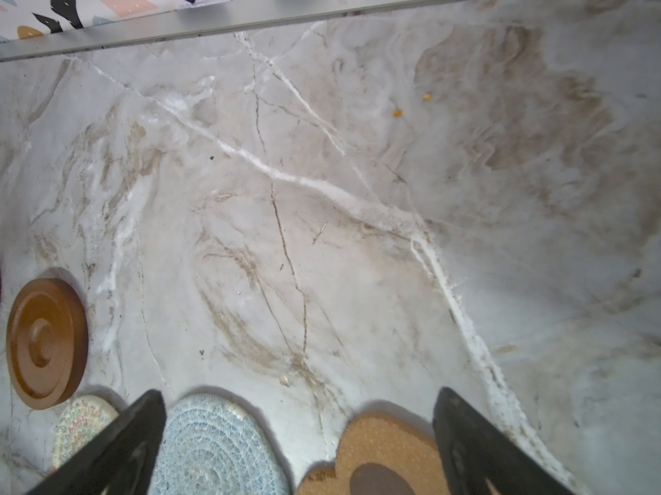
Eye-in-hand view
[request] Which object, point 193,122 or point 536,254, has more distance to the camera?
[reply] point 193,122
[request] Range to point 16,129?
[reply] 27.3 centimeters
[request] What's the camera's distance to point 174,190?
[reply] 20.3 centimeters
